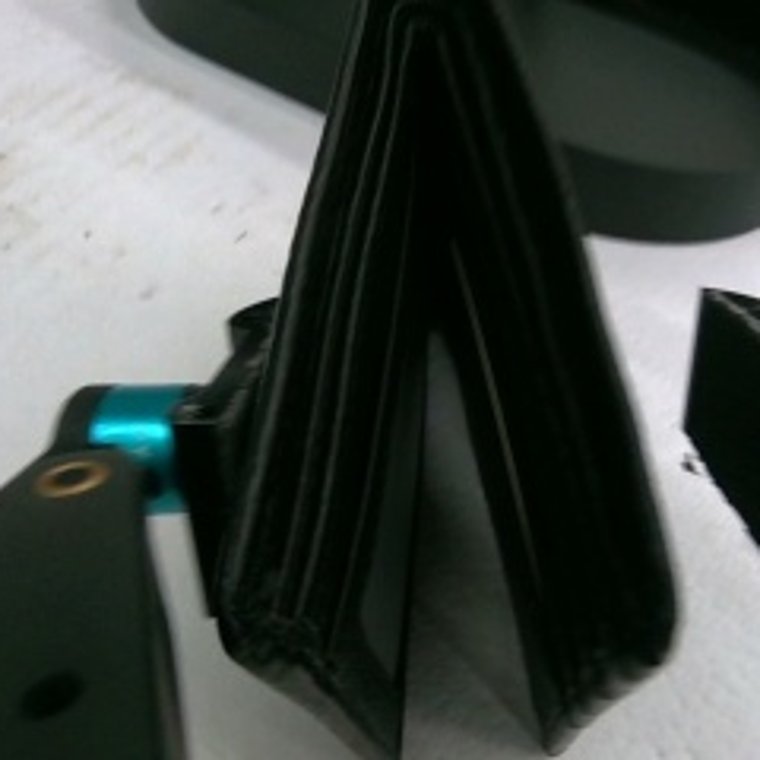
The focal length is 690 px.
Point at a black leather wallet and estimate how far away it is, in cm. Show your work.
Pixel: (391, 229)
Endpoints: (183, 448), (606, 338)
Apparent size = sqrt((606 - 183)^2 + (448 - 338)^2) = 437 px
Real size: about 4.8 cm
Depth = focal length * real size / apparent size = 690 * 4.8 / 437 = 7.6 cm
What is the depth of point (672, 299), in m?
0.207
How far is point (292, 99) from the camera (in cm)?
24.5
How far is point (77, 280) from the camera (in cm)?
19.1
